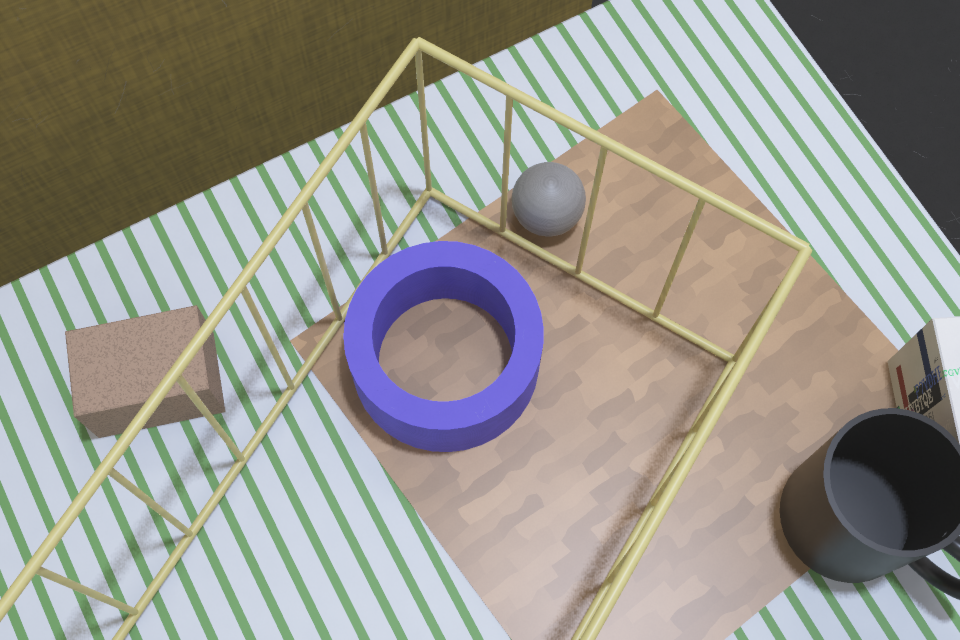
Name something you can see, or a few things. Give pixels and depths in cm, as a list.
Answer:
- box [135,369]: 62.7 cm

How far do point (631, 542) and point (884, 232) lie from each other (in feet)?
0.798

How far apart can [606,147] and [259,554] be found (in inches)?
11.27

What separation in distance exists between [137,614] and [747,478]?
1.094 feet

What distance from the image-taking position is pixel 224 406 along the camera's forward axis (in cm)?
66.6

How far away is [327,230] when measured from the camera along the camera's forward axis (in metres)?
0.706

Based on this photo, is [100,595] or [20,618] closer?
[100,595]

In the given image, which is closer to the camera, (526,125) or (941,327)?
(941,327)

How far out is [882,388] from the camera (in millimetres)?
672

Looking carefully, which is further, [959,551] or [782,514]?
[782,514]

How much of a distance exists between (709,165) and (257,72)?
366 mm

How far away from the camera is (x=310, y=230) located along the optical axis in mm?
563

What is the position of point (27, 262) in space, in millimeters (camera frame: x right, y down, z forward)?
(-365, -46, 964)

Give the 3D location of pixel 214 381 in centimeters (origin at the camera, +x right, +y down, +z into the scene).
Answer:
(-14.4, 3.3, 64.9)

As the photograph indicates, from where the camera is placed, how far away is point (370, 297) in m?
0.638

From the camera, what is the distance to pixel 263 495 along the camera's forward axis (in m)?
0.651

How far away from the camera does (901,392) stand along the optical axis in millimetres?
659

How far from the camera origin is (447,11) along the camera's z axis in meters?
0.957
